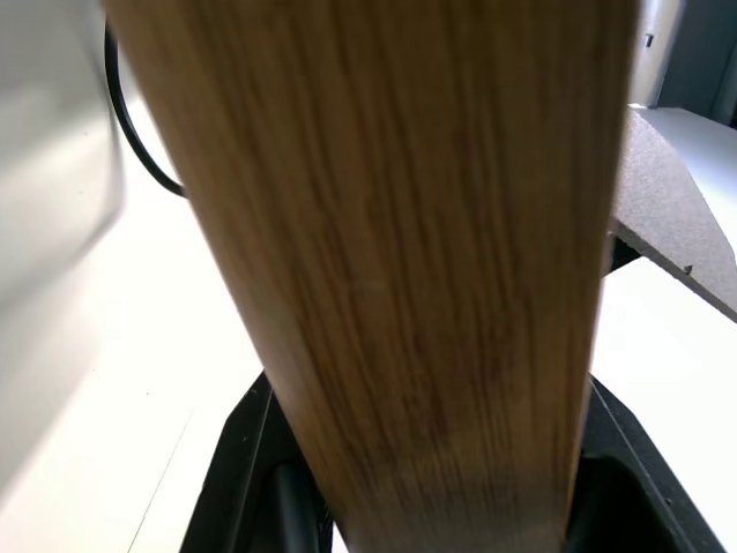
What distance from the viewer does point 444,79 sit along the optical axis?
0.125 ft

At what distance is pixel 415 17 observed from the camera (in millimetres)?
34

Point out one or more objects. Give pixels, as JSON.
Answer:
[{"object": "grey easel leg", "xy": [669, 225]}]

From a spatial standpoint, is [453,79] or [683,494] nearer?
[453,79]

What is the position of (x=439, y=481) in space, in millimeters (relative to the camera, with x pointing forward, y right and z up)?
(60, 9, -27)

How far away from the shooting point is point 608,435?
0.063 meters

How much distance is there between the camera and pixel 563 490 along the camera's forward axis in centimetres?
6.0

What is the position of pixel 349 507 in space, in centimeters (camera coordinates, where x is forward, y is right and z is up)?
(6.2, -0.3, -3.2)

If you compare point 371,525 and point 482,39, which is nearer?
point 482,39

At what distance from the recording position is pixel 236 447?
2.50 inches

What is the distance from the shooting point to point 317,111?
0.123 ft

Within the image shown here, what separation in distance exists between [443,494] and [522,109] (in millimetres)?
49

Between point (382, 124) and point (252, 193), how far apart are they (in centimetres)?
1.3

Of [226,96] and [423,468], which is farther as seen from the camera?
[423,468]

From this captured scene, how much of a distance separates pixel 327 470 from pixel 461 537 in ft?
0.073

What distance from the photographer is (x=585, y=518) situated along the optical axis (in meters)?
0.062

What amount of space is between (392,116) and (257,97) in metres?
0.011

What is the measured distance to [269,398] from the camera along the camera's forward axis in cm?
7.0
